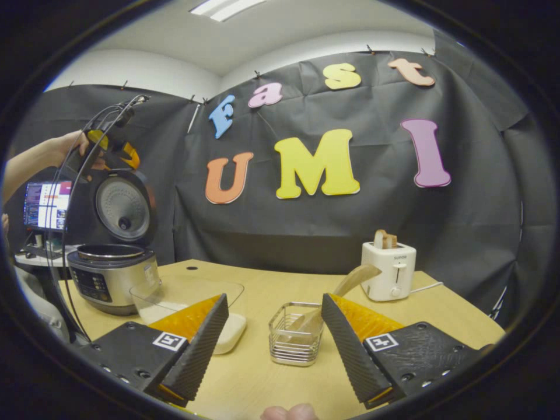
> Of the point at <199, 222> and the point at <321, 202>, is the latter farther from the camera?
No
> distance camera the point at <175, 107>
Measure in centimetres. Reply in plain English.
Roughly 111.6 cm from the viewpoint.
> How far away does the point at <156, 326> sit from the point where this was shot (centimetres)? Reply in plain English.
Depth: 6.9 cm.
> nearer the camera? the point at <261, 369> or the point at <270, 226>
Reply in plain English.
Should be the point at <261, 369>.
